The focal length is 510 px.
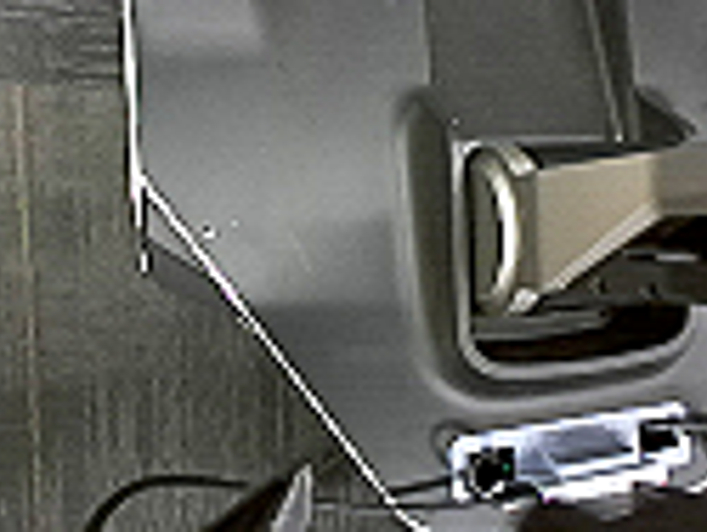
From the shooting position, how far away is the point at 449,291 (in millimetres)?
378

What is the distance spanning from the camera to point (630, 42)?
452mm

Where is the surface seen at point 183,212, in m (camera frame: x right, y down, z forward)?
(-0.120, -0.038, 0.366)

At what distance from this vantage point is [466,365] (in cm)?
39.0

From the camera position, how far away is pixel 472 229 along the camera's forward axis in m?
0.372

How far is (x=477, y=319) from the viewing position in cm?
42.6

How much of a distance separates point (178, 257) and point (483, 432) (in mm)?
271

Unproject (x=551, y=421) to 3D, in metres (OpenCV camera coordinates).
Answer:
(0.164, 0.129, 0.411)

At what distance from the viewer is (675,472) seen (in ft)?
1.414

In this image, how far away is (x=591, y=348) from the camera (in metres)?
0.411

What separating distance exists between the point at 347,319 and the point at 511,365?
13.0 cm

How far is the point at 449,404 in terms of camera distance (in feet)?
1.290

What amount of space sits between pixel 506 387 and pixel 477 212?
14.5 centimetres

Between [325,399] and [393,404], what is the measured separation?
5.3cm

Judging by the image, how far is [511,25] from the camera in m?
0.462

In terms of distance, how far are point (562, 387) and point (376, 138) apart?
0.835 feet

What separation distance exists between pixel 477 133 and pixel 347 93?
0.405 feet

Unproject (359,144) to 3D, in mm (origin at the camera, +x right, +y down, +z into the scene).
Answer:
(5, -94, 394)
